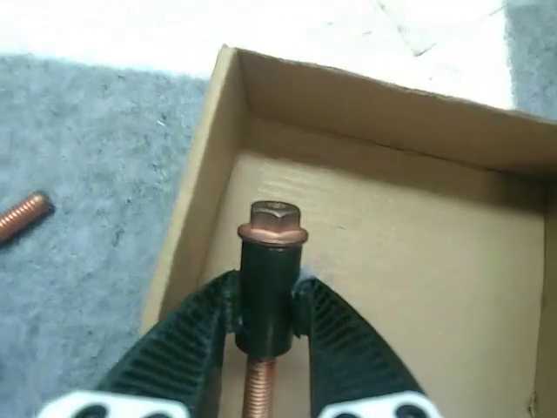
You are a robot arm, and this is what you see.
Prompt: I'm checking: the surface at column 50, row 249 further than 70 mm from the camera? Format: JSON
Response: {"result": true}

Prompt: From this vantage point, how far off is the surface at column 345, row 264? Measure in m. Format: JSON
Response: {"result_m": 0.164}

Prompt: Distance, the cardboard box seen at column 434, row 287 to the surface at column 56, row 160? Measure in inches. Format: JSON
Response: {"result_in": 6.6}

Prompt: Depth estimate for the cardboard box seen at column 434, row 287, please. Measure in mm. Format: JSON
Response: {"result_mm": 164}

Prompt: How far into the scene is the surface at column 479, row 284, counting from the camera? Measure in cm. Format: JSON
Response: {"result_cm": 16.6}

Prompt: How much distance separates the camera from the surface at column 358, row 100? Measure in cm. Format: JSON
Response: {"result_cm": 13.9}

